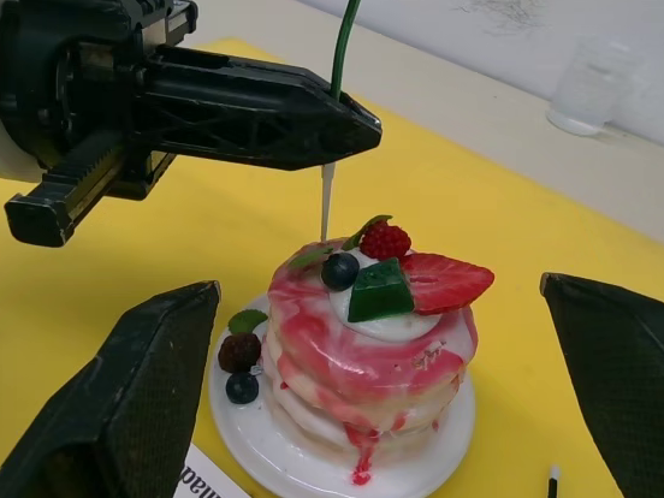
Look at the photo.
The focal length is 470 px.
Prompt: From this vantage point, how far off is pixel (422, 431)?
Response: approx. 7.3in

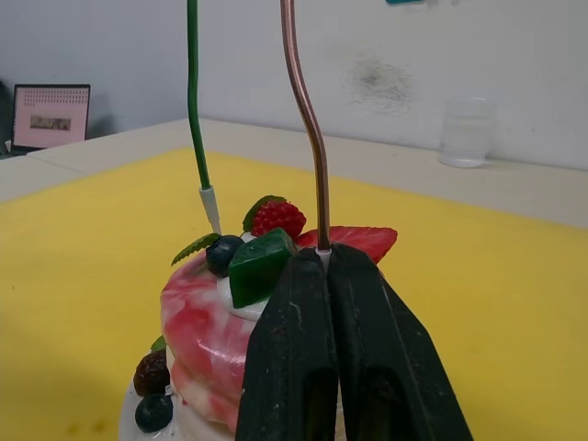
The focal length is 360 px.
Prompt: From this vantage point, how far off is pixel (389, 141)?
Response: approx. 27.0in

